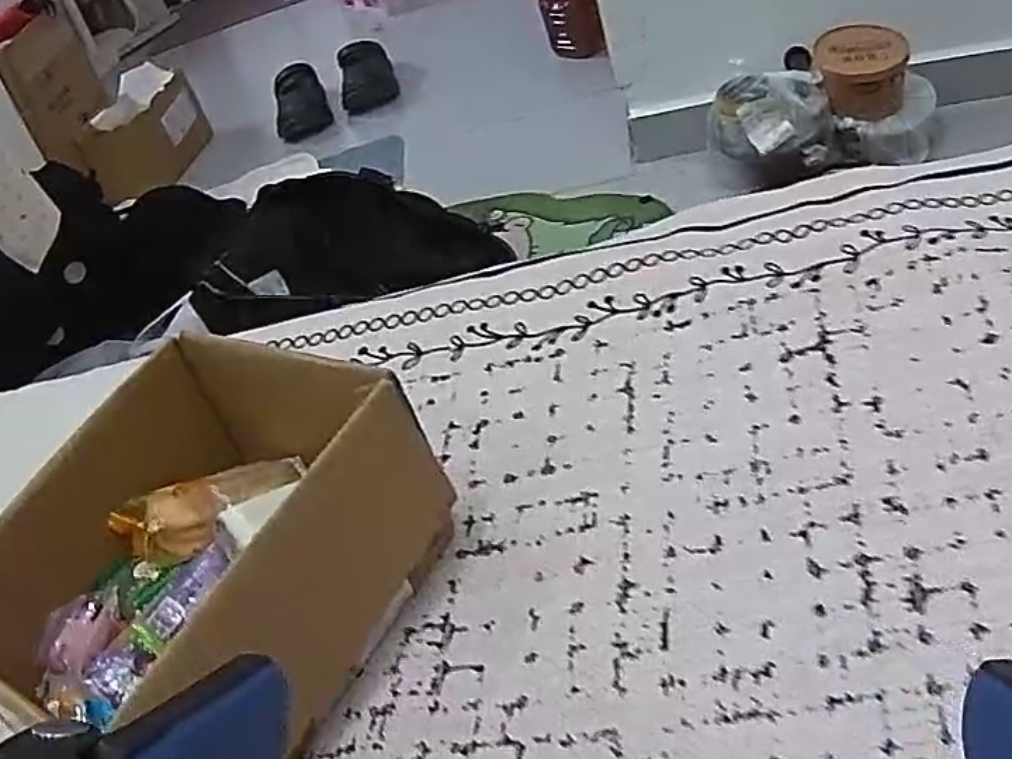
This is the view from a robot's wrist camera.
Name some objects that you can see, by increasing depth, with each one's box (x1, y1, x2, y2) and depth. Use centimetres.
- black bag: [191, 173, 513, 335], 125.3 cm
- brown round container: [812, 24, 911, 121], 134.2 cm
- cardboard box: [80, 70, 212, 204], 191.7 cm
- black shoe: [274, 63, 333, 143], 196.1 cm
- black shoe: [337, 41, 401, 115], 196.9 cm

